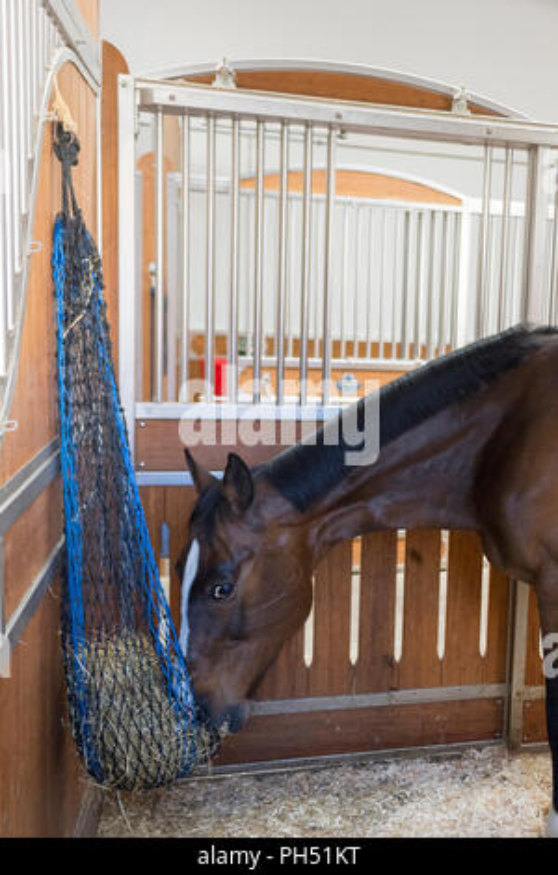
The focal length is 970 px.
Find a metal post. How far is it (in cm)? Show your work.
Position in the image: (127, 248)
Edge pixels: (127, 77), (131, 449)
Apparent size = √((131 - 127)² + (449 - 77)²) = 372 px
Physical size ≈ 106.4 cm
Depth = focal length × physical size / apparent size = 970 × 106.4 / 372 = 277.4 cm
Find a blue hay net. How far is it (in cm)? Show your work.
Position in the image: (108, 550)
Edge pixels: (58, 131), (142, 784)
Apparent size = √((142 - 58)² + (784 - 131)²) = 658 px
Physical size ≈ 158.2 cm
Depth = focal length × physical size / apparent size = 970 × 158.2 / 658 = 233.2 cm
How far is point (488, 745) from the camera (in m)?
3.186
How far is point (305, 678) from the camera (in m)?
3.046
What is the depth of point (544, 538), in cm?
246.3
